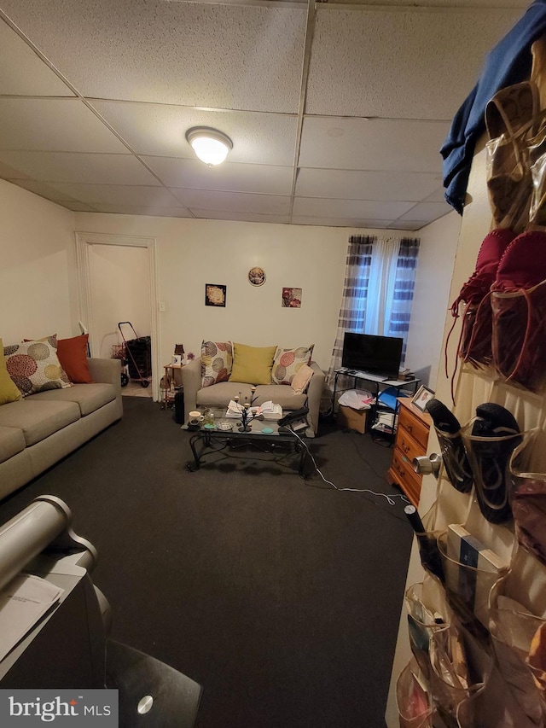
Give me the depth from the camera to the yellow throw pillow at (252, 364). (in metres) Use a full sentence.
Measured from the camera, the yellow throw pillow at (252, 364) is 3.603 metres away.
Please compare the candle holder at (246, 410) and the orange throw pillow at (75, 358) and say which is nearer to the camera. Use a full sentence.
When the candle holder at (246, 410) and the orange throw pillow at (75, 358) are compared by distance to the camera, the closer is the candle holder.
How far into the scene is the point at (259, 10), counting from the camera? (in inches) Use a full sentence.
In this image, the depth of the point at (259, 10) is roughly 54.3 inches.
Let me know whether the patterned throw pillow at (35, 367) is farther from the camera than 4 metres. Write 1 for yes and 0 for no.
0
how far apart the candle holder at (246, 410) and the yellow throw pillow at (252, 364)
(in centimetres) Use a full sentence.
The candle holder at (246, 410) and the yellow throw pillow at (252, 364) are 94.5 centimetres apart.
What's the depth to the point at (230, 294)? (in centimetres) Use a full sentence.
The distance between the lens and the point at (230, 294) is 383.4 centimetres.
